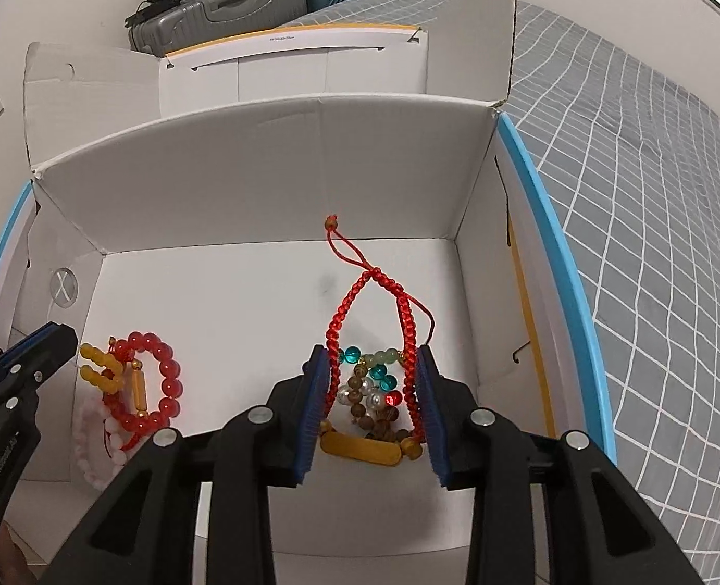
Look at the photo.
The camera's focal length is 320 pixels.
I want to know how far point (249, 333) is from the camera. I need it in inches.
Roughly 8.1 inches from the viewpoint.
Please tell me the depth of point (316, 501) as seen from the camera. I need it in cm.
Estimated at 16.0 centimeters.
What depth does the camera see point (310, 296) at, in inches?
8.6 inches.
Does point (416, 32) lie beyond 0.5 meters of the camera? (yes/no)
No.
